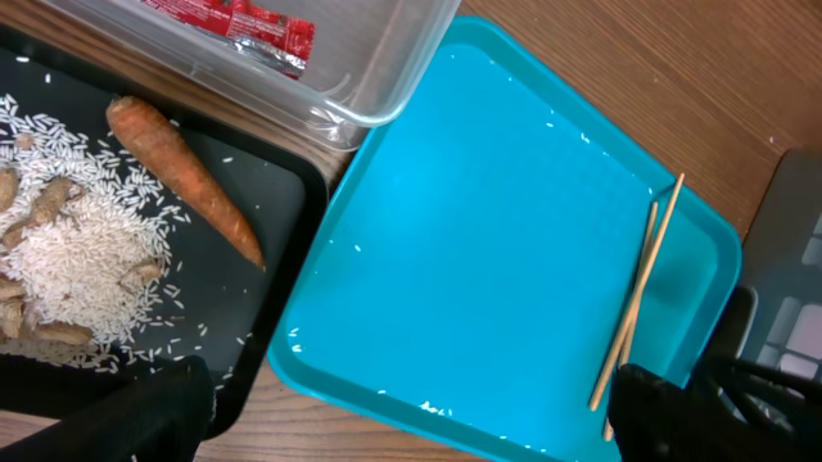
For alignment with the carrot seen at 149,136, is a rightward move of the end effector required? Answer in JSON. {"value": false}
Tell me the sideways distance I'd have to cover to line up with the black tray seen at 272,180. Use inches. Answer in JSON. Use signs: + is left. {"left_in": 3.7}
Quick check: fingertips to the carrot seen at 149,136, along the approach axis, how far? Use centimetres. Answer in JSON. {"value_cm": 16.3}
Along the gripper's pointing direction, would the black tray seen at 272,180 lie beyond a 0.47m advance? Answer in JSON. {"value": false}
